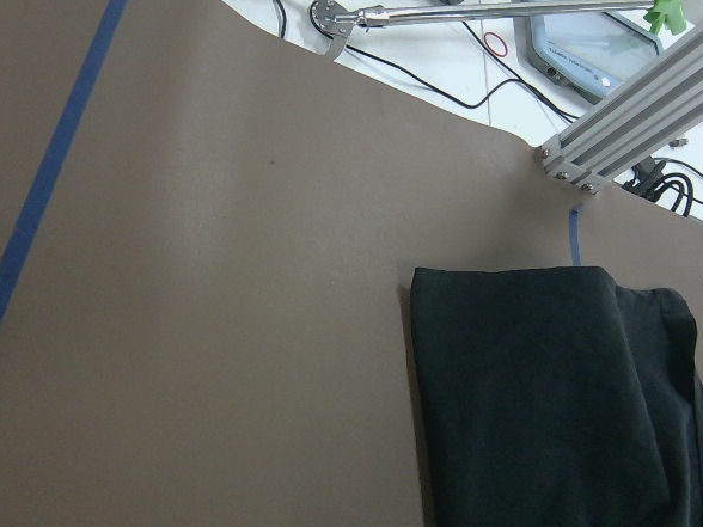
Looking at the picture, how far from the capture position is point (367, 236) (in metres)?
0.385

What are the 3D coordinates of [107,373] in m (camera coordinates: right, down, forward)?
(-0.120, 0.054, 0.276)

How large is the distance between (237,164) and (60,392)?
0.557 ft

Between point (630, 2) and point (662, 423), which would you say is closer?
point (662, 423)

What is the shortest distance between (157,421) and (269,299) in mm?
92

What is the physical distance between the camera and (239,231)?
342mm

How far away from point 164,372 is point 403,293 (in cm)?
16.4

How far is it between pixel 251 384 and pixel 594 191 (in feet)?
1.249

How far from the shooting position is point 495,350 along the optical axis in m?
0.389

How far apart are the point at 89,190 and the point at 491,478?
291 mm

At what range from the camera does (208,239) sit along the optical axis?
33.0 cm

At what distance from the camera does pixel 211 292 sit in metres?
0.317

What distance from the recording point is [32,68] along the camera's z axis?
12.75 inches

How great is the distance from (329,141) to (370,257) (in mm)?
93

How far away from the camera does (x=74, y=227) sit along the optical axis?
297 mm

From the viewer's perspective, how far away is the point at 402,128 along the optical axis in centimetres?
44.6

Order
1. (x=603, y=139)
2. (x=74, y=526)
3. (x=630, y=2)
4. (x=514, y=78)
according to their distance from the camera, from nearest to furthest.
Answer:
1. (x=74, y=526)
2. (x=603, y=139)
3. (x=514, y=78)
4. (x=630, y=2)

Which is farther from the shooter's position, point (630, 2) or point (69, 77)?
point (630, 2)

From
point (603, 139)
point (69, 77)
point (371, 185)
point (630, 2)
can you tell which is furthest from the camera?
point (630, 2)

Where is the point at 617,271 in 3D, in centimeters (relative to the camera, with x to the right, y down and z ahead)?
(24.1, 0.8, 49.8)

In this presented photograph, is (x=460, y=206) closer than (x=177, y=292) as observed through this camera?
No

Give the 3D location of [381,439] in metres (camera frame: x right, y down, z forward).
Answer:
(0.018, 0.103, 0.327)

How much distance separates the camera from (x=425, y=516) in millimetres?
320
